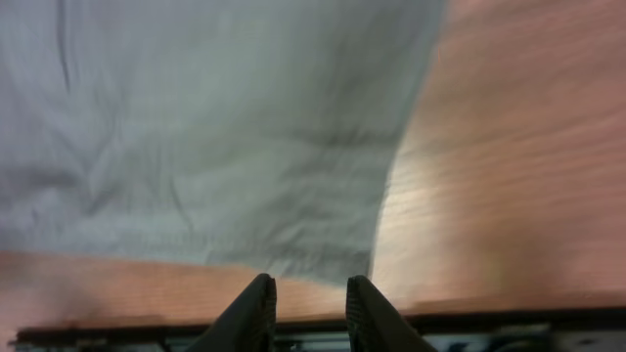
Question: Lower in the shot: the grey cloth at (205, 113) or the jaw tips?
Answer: the jaw tips

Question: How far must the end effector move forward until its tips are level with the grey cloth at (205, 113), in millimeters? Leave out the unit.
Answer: 171

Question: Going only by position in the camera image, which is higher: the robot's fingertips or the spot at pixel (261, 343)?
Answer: the robot's fingertips

